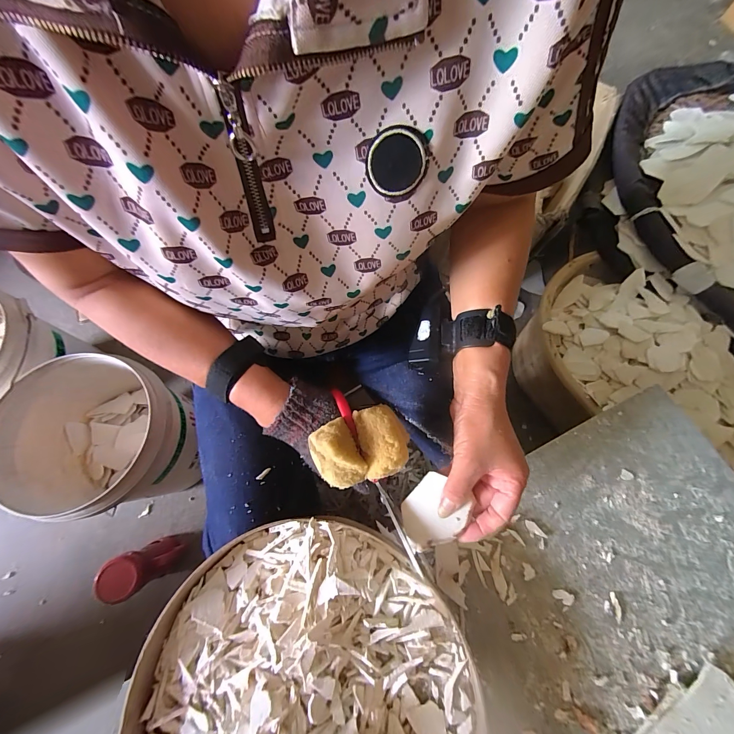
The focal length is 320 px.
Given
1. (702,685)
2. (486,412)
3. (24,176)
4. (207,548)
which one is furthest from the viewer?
(207,548)

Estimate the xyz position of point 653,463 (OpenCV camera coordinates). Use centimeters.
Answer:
(33.9, 11.4, 37.7)

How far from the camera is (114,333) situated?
275 millimetres

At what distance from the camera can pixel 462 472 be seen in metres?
0.271

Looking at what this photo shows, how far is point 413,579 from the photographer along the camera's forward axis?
30.9 cm

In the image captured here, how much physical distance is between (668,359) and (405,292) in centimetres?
62.6

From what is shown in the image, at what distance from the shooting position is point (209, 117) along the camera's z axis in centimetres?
15.5

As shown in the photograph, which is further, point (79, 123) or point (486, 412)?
point (486, 412)

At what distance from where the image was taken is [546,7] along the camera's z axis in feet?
0.448

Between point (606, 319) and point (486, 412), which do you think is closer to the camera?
point (486, 412)

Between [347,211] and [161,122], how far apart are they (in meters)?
0.101

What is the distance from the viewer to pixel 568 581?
337 mm

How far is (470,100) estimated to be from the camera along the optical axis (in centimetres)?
16.9

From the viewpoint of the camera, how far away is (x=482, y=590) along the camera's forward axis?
334 millimetres

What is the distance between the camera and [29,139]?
0.466 feet

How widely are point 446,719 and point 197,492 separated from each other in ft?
2.425

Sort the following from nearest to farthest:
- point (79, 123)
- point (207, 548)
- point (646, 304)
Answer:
point (79, 123) → point (207, 548) → point (646, 304)

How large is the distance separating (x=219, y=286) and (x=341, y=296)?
0.287ft

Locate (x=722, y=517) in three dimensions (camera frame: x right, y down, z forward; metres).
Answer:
(0.395, 0.167, 0.354)

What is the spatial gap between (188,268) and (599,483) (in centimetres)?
46.2

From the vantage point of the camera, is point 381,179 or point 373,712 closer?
point 381,179

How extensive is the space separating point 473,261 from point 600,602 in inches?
14.65

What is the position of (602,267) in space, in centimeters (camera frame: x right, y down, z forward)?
(60.1, -25.3, 81.5)
